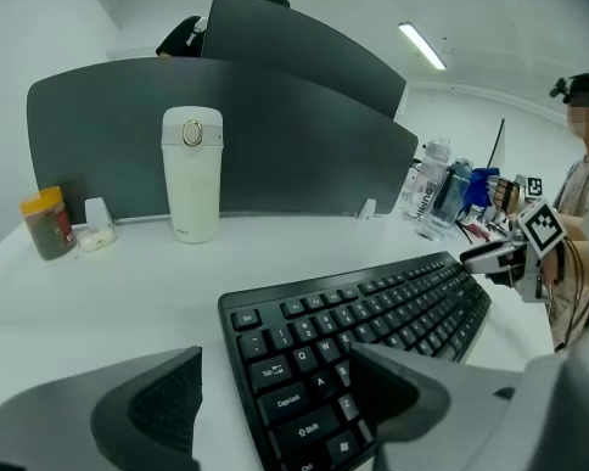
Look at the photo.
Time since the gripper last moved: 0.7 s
Q: I need the depth offset of the spot at pixel (x=157, y=298) relative to the spot at pixel (x=252, y=371), please. Reply in plain English.
A: Something like 5.7 centimetres.
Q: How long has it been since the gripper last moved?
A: 0.7 s
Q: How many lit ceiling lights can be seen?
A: One lit ceiling light can be seen.
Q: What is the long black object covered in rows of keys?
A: It is a computer keyboard.
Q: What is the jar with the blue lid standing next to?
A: The jar's lid is actually yellow-orange, not blue, and it stands next to a small white object.
Q: please estimate depth for the white flask at (x=191, y=175)
Reply in plain English.
A: Estimated at 18.9 centimetres.
Q: The spot at pixel (x=273, y=403) — depth? Reply in plain English.
A: Depth: 7.7 centimetres.
Q: Can you tell how far the spot at pixel (x=127, y=158) is from the camera? Reply in plain English.
A: Around 18.8 centimetres.
